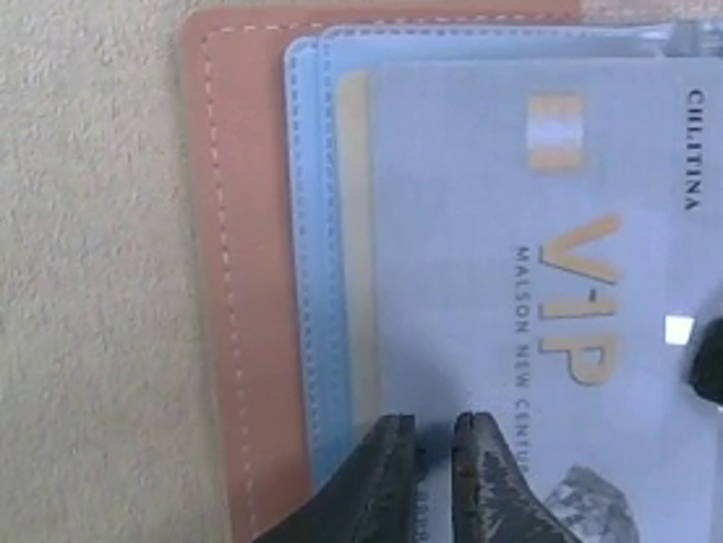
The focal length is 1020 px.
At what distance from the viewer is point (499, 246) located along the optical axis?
0.15 m

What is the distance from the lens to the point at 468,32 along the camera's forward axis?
0.474 ft

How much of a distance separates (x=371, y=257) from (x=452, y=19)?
3.7 centimetres

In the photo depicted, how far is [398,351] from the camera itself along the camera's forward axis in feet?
0.49

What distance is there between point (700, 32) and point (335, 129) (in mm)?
60

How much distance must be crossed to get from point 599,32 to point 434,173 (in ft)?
0.11

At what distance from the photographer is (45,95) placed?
0.14 metres

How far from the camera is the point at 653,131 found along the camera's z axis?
0.15 metres

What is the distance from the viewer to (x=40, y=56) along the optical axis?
0.464 feet

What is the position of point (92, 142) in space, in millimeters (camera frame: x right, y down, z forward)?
(-36, -18, 145)

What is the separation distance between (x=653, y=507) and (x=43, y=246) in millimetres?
103

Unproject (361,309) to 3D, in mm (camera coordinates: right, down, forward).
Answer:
(0, 5, 149)

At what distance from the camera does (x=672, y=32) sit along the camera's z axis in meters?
0.15

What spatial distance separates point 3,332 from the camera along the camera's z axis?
0.15 meters

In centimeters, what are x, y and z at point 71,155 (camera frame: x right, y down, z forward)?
(-3.9, -1.6, 14.5)

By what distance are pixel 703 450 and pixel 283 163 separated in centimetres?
8.2

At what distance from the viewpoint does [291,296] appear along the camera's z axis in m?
0.15

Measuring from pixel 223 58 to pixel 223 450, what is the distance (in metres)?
0.06
